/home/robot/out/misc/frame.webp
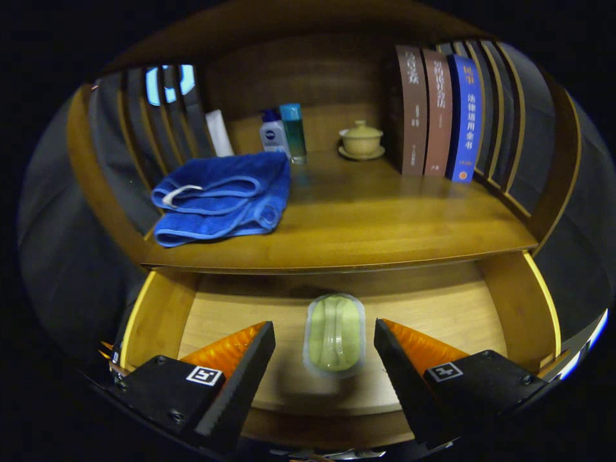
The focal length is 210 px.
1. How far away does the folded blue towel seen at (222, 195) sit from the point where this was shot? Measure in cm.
23.6
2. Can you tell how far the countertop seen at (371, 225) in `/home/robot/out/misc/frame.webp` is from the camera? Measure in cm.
21.9
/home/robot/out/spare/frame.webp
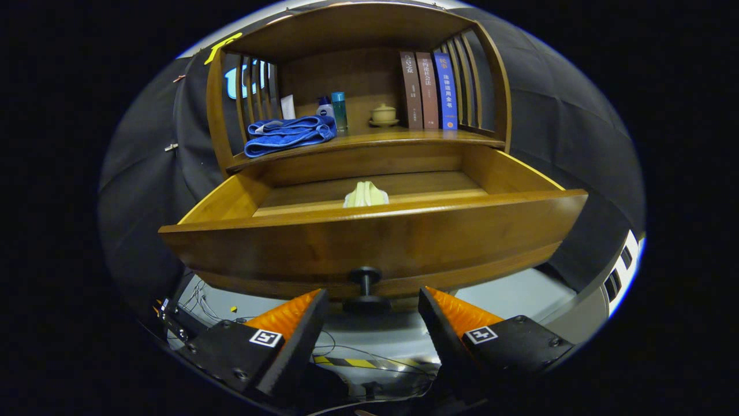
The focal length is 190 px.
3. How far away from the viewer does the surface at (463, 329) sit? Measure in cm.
7.5
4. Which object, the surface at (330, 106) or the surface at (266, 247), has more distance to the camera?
surface at (330, 106)
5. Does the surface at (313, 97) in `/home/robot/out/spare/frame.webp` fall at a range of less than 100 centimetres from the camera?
Yes.
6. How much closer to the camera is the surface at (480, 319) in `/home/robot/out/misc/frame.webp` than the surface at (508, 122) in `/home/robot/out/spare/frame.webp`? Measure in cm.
3.9
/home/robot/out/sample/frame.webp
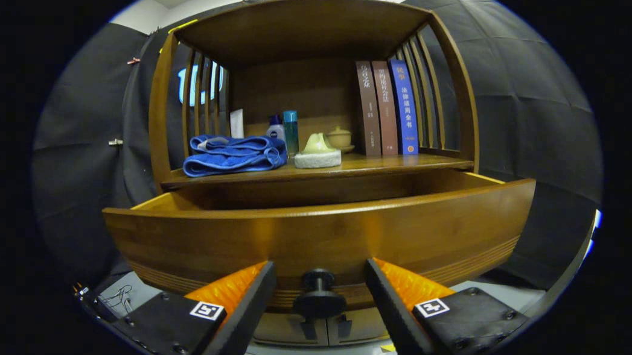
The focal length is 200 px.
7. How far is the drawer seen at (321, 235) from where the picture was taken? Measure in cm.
13.4
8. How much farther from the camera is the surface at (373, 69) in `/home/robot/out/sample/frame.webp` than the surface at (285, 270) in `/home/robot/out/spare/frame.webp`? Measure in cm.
25.1
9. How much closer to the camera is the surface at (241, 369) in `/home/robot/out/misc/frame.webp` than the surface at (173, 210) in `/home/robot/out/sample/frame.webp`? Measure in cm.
18.5
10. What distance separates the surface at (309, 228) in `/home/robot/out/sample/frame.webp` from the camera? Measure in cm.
13.3
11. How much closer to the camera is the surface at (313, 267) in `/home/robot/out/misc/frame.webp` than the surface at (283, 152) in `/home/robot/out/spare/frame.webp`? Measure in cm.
9.6
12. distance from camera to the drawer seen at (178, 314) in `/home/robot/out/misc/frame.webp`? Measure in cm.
25.5
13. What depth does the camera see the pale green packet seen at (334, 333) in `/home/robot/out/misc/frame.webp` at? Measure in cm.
21.4
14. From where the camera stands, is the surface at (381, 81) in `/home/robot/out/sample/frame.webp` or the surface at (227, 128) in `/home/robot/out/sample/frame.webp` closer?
surface at (381, 81) in `/home/robot/out/sample/frame.webp`
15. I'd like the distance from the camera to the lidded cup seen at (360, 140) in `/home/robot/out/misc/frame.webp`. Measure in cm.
32.5
